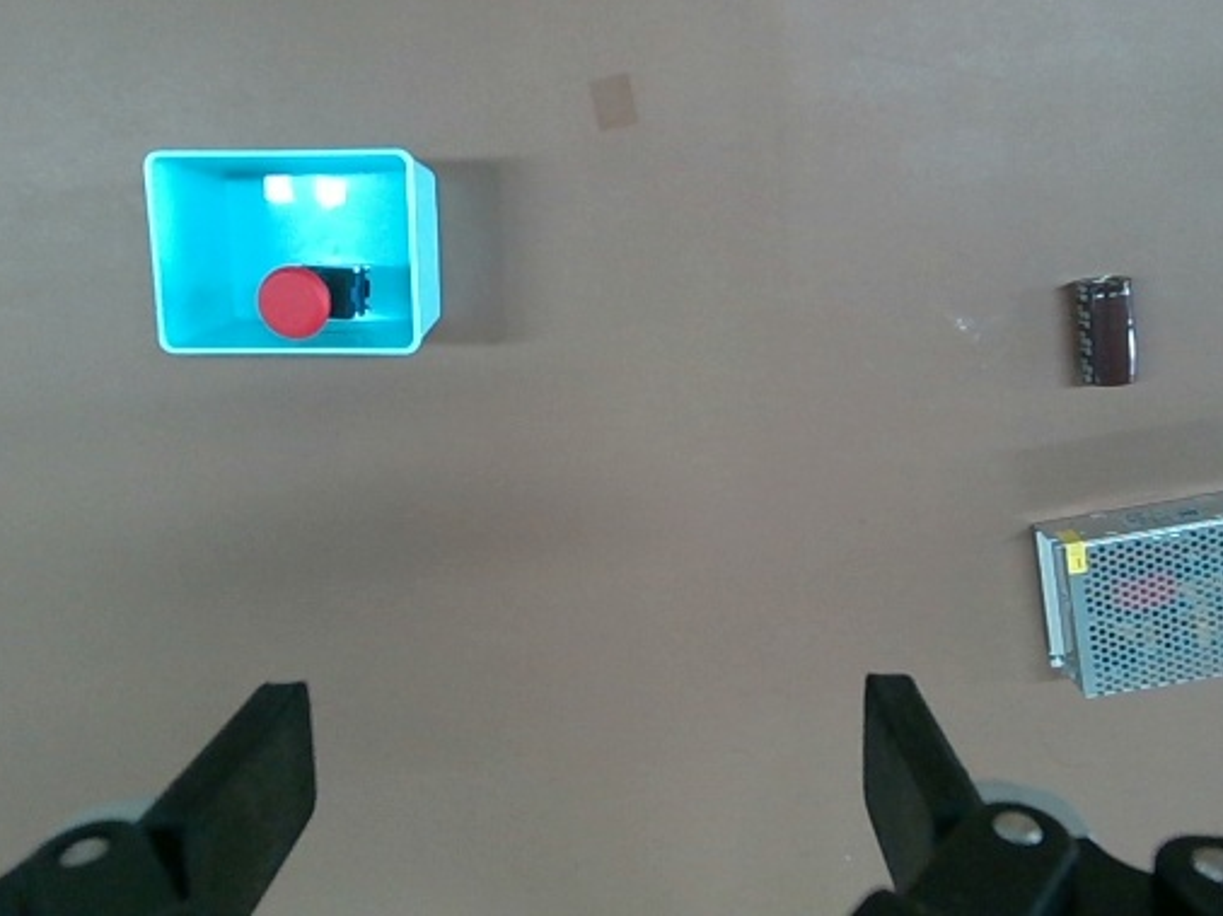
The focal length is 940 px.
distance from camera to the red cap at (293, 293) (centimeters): 49
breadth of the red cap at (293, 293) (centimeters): 4
